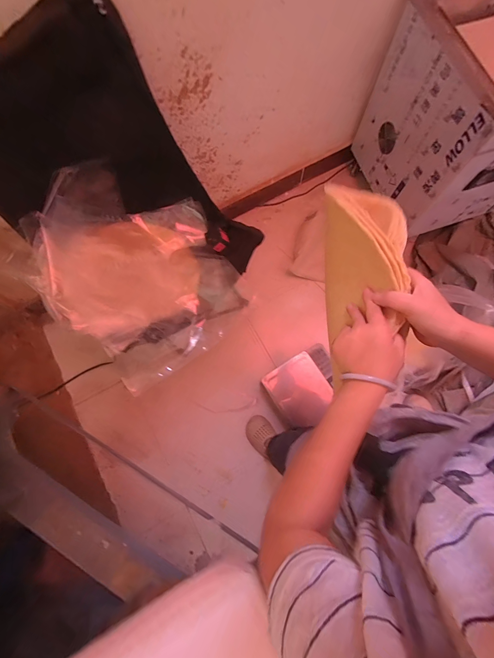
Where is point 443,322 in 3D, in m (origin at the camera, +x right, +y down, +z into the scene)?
(0.238, -0.008, 0.343)

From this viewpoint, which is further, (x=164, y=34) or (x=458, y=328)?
(x=164, y=34)

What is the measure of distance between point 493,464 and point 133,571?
0.863 metres

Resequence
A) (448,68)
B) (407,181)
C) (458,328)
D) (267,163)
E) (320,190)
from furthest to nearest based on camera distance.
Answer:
1. (320,190)
2. (267,163)
3. (407,181)
4. (448,68)
5. (458,328)

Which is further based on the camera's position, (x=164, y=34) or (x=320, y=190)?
(x=320, y=190)

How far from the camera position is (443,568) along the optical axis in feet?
0.531

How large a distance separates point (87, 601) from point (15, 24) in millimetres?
1677

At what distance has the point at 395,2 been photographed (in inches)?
35.41

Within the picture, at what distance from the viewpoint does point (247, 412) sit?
4.014 feet

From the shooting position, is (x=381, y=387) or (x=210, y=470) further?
(x=210, y=470)

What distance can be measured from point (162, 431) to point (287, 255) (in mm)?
1006

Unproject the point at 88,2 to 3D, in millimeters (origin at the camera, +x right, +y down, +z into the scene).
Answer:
(-322, -666, 576)

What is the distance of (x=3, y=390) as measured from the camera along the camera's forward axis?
821mm

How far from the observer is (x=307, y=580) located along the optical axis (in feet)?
0.730

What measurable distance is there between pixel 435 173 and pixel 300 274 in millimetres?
608

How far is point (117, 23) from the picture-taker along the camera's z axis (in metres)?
0.614

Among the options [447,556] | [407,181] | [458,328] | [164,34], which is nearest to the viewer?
[447,556]

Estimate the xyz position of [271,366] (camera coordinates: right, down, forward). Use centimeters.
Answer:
(11.2, 17.1, 128.2)

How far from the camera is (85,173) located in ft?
2.661

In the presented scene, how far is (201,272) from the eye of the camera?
0.972 m

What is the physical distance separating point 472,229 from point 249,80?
117.8cm

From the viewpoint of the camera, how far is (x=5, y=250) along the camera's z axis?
3.322ft

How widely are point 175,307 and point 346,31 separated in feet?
3.515
